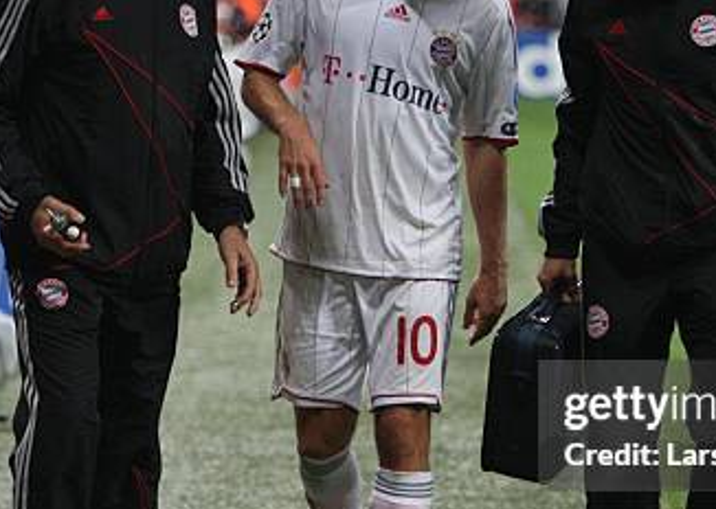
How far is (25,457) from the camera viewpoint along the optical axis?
10360 millimetres

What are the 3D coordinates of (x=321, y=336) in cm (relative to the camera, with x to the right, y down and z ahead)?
(-8, 19, 1106)

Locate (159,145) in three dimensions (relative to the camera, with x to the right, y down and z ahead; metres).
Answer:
(-0.43, -0.24, 10.51)

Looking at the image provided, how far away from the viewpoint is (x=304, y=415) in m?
11.3

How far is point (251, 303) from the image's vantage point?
432 inches

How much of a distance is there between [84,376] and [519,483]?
5852 millimetres

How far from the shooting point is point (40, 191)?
10.2m

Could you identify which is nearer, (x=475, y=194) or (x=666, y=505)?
(x=475, y=194)

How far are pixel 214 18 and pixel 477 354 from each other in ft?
37.0

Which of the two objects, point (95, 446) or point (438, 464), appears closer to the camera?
point (95, 446)

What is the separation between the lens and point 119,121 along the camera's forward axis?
10398mm

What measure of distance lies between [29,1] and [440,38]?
1116 millimetres

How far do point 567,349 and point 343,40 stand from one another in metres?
0.91

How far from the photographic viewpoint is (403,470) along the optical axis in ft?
36.2

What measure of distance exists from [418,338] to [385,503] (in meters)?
0.39

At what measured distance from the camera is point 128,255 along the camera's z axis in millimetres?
10468

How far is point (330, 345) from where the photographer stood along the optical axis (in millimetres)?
11064

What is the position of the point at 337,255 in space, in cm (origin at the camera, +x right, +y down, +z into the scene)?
(-5, 0, 1100)

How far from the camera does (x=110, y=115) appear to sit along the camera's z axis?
1039 cm

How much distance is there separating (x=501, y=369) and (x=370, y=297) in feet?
1.21
